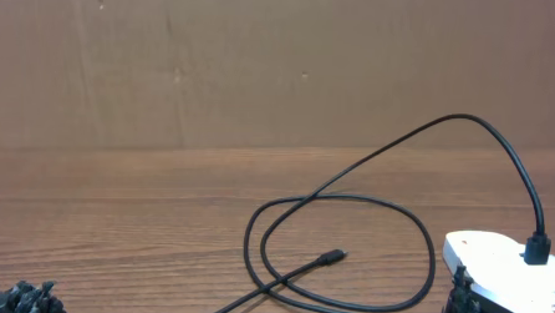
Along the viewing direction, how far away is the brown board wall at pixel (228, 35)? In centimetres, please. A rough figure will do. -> 58 centimetres
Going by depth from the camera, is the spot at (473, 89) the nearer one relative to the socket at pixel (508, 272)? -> no
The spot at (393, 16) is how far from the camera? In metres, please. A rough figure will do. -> 0.56 metres
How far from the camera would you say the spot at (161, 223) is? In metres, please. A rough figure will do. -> 0.45 metres
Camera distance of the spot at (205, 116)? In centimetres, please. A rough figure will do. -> 63 centimetres
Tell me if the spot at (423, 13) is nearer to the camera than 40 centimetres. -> no
